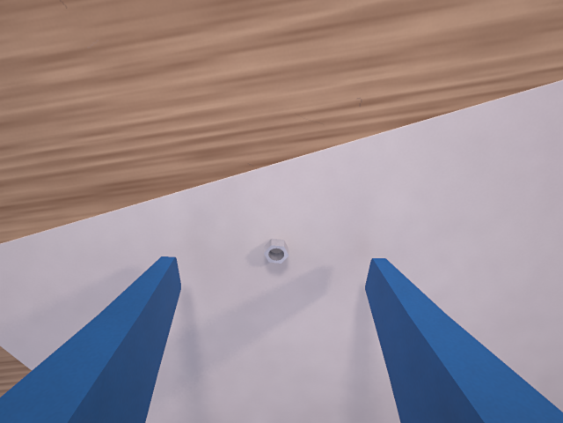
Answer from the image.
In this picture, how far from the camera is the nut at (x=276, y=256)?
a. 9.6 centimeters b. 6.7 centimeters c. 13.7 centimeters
c
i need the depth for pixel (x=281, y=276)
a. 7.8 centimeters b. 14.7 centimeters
b
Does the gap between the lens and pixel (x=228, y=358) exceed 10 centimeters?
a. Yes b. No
a
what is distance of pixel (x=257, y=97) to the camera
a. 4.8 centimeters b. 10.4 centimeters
b
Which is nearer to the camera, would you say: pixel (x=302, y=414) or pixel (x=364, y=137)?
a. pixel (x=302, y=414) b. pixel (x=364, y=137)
b
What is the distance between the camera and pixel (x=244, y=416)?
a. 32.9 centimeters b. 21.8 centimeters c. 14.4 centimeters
b
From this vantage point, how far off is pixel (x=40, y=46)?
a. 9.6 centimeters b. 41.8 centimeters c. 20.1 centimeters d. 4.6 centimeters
a
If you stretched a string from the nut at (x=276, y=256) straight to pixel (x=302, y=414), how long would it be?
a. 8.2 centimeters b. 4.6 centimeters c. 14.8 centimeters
c
